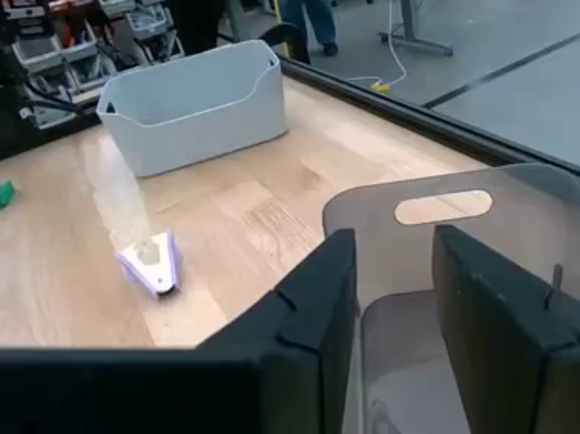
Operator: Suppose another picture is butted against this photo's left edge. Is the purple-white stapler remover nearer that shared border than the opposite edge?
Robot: Yes.
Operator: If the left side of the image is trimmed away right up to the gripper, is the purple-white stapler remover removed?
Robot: Yes.
